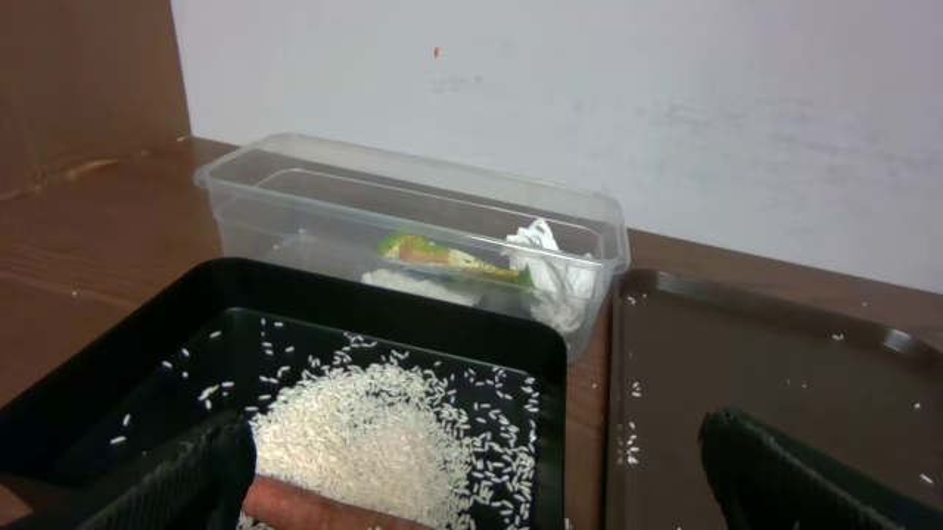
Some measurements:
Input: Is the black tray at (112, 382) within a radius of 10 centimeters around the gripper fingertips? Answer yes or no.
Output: no
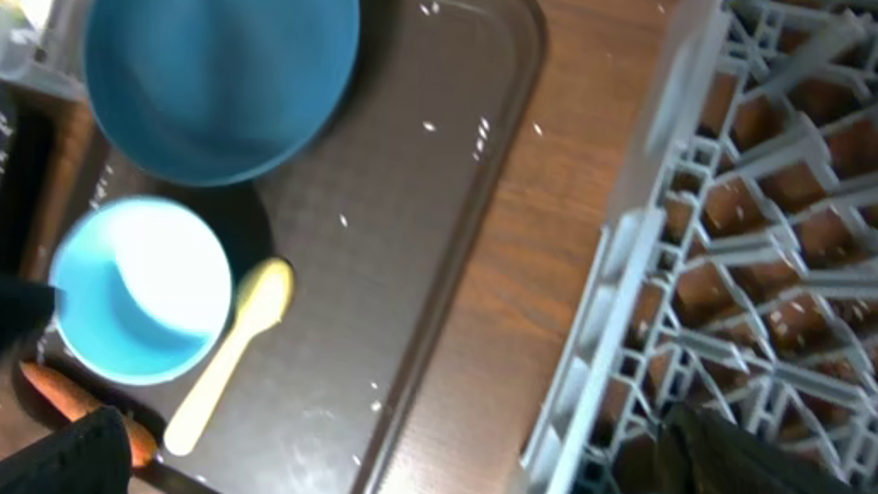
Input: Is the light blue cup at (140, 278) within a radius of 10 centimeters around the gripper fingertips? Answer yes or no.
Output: no
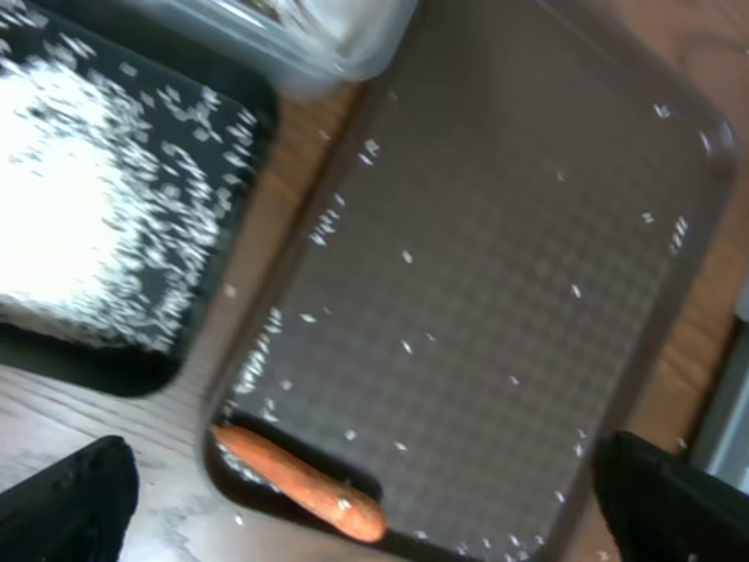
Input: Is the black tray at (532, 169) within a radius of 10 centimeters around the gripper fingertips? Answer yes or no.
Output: no
